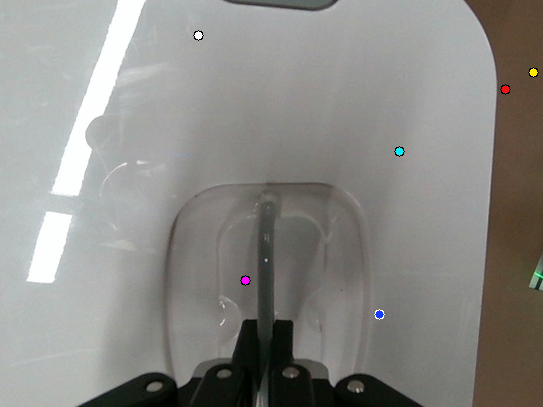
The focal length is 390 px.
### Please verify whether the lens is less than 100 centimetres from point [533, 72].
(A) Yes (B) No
A

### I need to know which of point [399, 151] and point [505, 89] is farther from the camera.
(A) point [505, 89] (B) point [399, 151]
A

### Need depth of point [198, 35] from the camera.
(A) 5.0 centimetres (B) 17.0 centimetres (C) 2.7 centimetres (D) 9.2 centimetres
B

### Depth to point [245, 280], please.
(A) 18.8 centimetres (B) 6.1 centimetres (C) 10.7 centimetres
A

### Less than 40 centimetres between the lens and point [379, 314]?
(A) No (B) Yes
B

